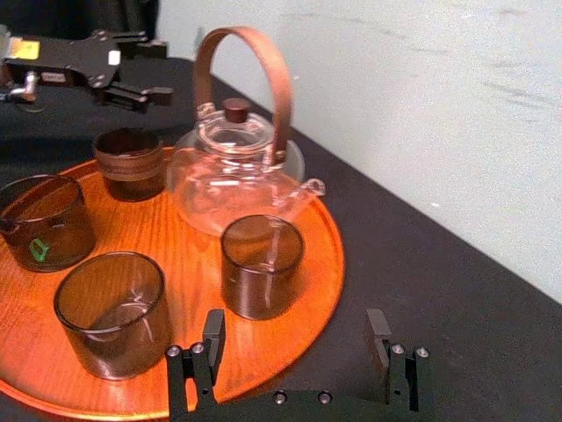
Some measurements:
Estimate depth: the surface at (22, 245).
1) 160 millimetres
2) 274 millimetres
2
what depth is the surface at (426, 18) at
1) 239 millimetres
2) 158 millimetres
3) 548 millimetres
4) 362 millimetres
4
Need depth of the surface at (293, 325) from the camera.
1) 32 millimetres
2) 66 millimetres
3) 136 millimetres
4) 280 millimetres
4
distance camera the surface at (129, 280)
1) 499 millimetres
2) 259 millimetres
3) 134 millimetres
2
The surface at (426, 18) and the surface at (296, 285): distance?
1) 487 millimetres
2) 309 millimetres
2
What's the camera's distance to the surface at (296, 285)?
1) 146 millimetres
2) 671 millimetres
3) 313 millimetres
3
